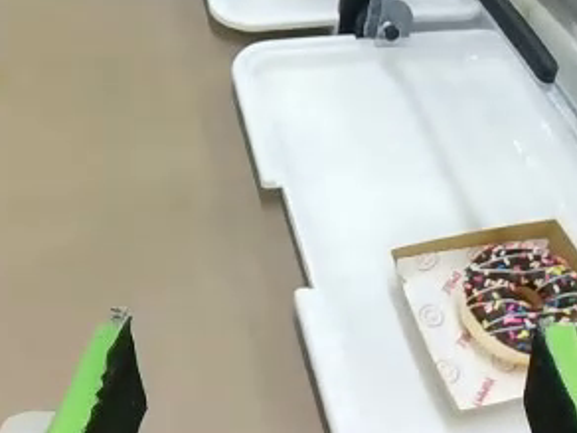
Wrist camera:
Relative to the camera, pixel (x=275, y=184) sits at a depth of 55.2 cm.
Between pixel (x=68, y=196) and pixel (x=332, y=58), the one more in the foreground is pixel (x=68, y=196).
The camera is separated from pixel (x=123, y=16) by 72.1 cm.
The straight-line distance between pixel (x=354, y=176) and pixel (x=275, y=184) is 7.4 cm.
